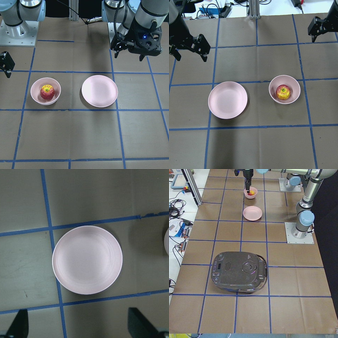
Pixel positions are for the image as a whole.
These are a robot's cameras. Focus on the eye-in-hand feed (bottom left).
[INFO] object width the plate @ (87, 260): 20.0 centimetres
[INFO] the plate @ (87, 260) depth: 48.3 centimetres
